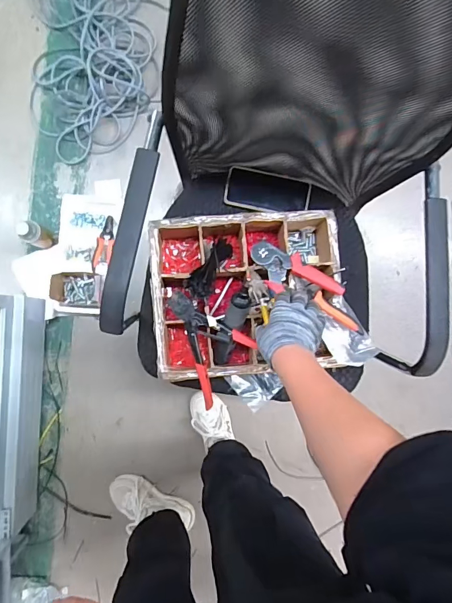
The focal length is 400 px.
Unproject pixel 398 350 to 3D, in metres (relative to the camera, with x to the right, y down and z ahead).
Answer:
(0.547, 0.156, 1.277)

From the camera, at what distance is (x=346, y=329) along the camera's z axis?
69.5 centimetres

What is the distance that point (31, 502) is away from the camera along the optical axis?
42.37 inches

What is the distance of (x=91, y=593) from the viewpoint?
3.652 ft

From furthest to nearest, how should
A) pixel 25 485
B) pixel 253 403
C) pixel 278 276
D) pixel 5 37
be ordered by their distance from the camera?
pixel 5 37 → pixel 25 485 → pixel 253 403 → pixel 278 276

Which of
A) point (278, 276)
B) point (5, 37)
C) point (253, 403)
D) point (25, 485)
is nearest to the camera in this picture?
point (278, 276)

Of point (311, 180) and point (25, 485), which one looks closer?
point (311, 180)

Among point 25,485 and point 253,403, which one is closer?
point 253,403

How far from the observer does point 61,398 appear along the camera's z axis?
1158 millimetres

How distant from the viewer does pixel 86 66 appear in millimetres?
1120

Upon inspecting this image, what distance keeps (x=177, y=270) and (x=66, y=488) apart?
787 mm

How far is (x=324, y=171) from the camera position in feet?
2.457

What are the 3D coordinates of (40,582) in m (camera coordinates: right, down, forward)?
(-0.515, 0.777, 1.118)

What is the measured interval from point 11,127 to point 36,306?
51.6 centimetres

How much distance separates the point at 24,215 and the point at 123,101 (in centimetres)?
43.4

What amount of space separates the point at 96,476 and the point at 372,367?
2.890 ft

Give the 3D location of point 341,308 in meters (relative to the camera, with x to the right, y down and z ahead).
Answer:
(0.201, 0.012, 0.703)

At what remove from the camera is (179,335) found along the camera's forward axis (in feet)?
2.469

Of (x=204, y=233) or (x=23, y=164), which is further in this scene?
(x=23, y=164)

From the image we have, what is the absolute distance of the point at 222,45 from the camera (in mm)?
721

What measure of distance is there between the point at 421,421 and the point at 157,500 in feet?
2.645

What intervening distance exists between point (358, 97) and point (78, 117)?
810 millimetres

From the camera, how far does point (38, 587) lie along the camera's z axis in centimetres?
111.3
